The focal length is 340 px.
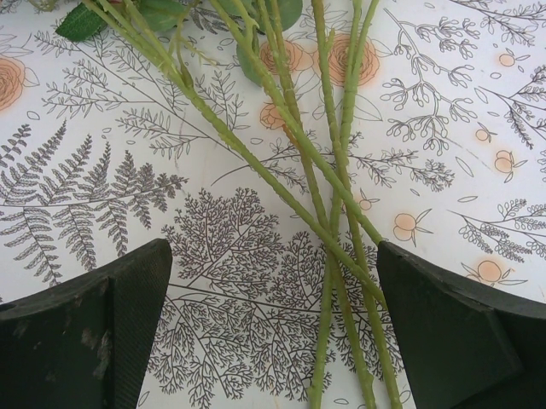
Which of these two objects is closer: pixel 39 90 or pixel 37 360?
pixel 37 360

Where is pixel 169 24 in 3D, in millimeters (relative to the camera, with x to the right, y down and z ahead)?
(-62, -112, 206)

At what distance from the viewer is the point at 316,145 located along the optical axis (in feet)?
0.619

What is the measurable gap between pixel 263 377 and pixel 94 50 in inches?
8.48

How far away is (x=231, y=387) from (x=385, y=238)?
0.106 m

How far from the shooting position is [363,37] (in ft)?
0.672

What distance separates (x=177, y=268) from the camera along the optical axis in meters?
0.172

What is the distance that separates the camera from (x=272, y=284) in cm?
16.9

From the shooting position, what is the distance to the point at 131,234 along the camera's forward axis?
17.8 cm

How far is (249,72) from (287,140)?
0.047 m

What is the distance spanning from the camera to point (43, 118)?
0.197 m

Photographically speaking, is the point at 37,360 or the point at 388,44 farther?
the point at 388,44

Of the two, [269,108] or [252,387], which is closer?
[252,387]

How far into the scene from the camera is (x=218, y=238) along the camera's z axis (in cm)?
17.6

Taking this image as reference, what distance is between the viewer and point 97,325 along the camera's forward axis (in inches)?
3.50

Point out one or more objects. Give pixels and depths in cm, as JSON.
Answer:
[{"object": "flowers", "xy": [322, 68], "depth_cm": 19.5}]

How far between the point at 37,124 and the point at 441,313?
0.226 metres

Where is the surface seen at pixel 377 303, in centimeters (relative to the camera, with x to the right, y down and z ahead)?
(5.3, 4.9, 16.4)
